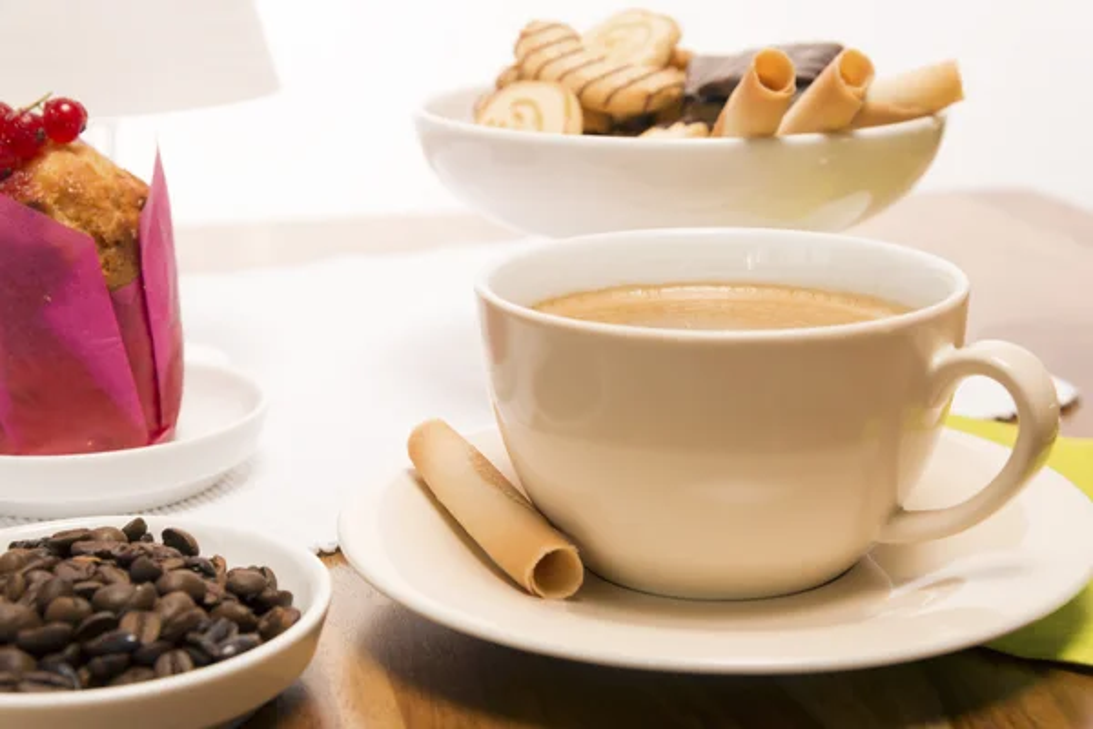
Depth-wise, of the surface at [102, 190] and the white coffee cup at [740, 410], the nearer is the white coffee cup at [740, 410].
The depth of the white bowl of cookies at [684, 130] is 0.671 m.
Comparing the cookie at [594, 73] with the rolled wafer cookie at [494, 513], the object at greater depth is the cookie.
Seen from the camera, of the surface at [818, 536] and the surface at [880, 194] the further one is the surface at [880, 194].
